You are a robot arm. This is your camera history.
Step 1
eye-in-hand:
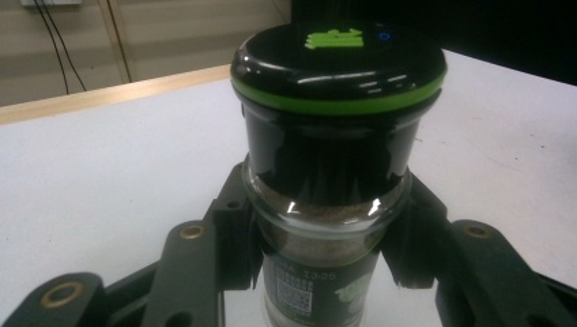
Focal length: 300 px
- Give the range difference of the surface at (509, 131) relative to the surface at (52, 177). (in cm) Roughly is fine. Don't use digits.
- Nine centimetres.
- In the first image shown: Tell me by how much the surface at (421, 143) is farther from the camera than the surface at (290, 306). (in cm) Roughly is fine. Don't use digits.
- Twenty centimetres.
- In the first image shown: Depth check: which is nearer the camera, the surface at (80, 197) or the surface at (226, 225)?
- The surface at (226, 225).
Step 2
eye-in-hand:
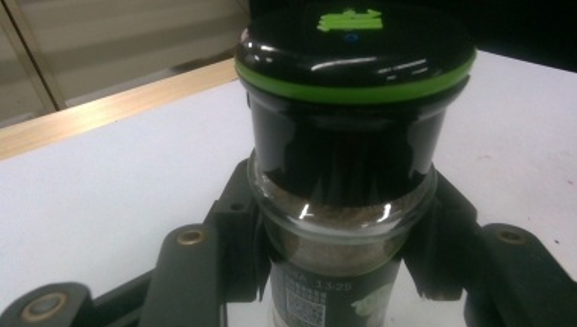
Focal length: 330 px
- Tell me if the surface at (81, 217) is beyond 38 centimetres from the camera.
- No.
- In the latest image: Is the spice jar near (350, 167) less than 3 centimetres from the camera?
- No.
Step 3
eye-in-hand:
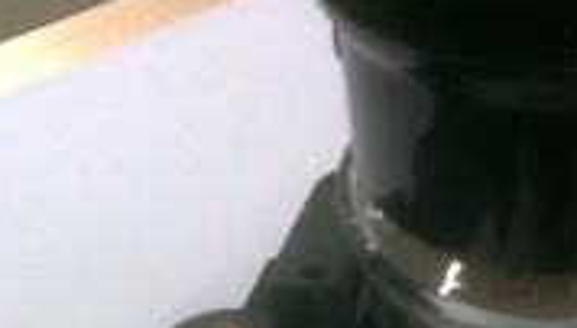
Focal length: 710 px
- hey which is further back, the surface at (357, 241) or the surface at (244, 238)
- The surface at (244, 238).
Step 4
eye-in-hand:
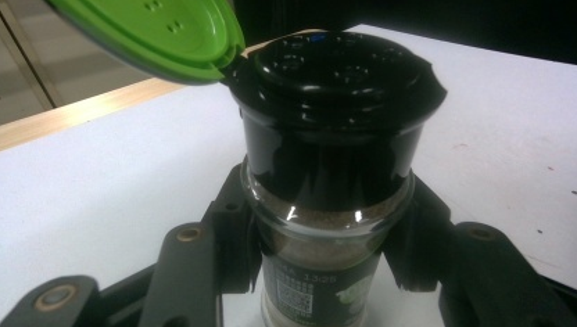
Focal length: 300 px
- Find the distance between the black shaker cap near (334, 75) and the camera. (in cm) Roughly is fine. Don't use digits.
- Five centimetres.
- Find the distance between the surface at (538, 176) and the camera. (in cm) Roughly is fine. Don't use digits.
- Nineteen centimetres.
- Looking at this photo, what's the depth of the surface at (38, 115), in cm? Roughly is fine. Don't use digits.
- Thirty-one centimetres.
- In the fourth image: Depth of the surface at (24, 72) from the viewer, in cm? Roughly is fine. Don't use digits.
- One hundred six centimetres.
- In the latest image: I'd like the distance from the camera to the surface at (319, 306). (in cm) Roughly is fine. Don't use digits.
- Eight centimetres.
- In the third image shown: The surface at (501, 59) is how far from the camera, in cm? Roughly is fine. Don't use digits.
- Five centimetres.
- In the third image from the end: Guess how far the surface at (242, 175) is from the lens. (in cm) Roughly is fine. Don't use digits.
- Nine centimetres.
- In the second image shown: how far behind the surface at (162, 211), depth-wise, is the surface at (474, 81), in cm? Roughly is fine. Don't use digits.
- Fourteen centimetres.
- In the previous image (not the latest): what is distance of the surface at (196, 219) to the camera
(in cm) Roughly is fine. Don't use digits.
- Twenty-one centimetres.
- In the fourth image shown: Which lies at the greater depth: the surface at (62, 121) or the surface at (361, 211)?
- The surface at (62, 121).
